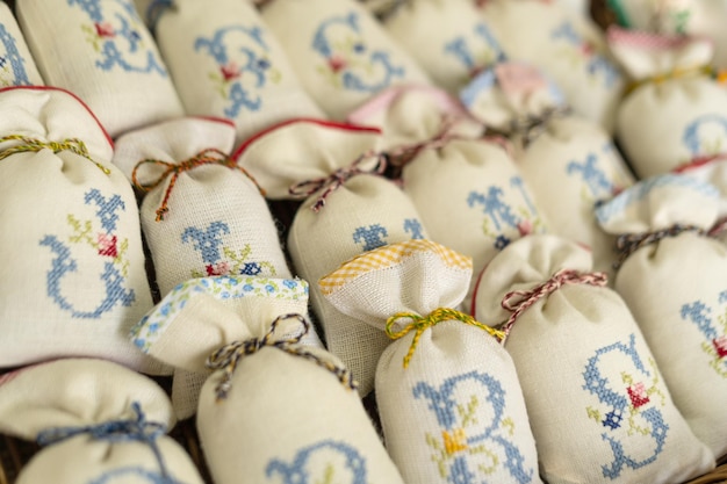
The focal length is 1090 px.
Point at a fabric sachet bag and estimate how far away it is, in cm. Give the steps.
Pixel: (200, 215)
Edge pixels: (179, 120), (195, 410)
Span in pixels = sqrt((195 - 179)**2 + (410 - 120)**2) = 290 px
Physical span ~ 11.4 cm
Distance = focal length * physical span / span in pixels = 1090 * 11.4 / 290 = 42.8 cm
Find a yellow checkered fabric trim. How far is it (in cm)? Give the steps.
Pixel: (390, 260)
Edge pixels: (318, 281), (470, 258)
Span in pixels = sqrt((470 - 318)**2 + (281 - 258)**2) = 154 px
Physical span ~ 5.8 cm
Distance = focal length * physical span / span in pixels = 1090 * 5.8 / 154 = 41.1 cm
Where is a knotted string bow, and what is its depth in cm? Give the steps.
Pixel: (266, 341)
Edge pixels: (207, 359), (346, 369)
Span in pixels = sqrt((346 - 207)**2 + (369 - 359)**2) = 139 px
Physical span ~ 4.9 cm
Distance = focal length * physical span / span in pixels = 1090 * 4.9 / 139 = 38.4 cm
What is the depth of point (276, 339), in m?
0.39
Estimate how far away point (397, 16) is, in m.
0.57
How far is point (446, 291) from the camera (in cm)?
42.2
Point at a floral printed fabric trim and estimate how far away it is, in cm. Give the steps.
Pixel: (214, 290)
Edge pixels: (132, 327), (304, 281)
Span in pixels = sqrt((304 - 132)**2 + (327 - 281)**2) = 178 px
Physical span ~ 6.2 cm
Distance = focal length * physical span / span in pixels = 1090 * 6.2 / 178 = 38.0 cm
